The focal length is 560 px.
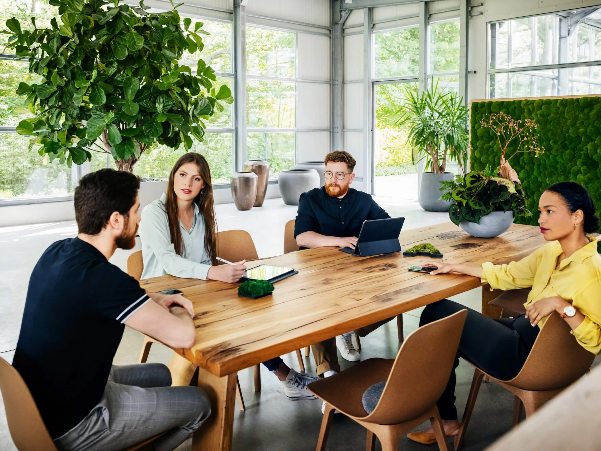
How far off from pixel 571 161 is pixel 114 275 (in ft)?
19.0

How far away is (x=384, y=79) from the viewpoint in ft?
37.3

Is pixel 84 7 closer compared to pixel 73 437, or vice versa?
pixel 73 437

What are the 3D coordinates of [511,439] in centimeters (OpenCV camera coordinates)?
(14, 14, 36)

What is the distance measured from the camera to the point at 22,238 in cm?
730

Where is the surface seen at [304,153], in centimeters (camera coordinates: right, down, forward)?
(9, -157, 1219)

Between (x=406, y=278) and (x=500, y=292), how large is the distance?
1.12 meters

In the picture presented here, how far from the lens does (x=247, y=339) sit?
70.2 inches

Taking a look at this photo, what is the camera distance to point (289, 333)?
1.82 metres

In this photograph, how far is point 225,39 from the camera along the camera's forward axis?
10768 mm

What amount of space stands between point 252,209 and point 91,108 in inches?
247

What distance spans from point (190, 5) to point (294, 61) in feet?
8.35

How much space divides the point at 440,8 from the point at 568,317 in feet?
30.5

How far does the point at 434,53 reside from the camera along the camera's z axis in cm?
1037

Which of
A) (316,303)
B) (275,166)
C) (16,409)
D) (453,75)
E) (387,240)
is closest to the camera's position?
(16,409)

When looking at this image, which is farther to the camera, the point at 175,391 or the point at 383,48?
the point at 383,48

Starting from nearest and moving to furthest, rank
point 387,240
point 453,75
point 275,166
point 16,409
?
point 16,409, point 387,240, point 453,75, point 275,166

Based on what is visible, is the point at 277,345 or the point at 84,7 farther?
the point at 84,7

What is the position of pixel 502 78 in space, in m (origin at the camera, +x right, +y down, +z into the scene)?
(3.33, -2.41, 9.15)

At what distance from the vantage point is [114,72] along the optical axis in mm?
3575

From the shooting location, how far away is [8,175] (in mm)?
8505

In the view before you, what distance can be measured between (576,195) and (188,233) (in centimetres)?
181

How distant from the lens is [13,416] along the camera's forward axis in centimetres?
161
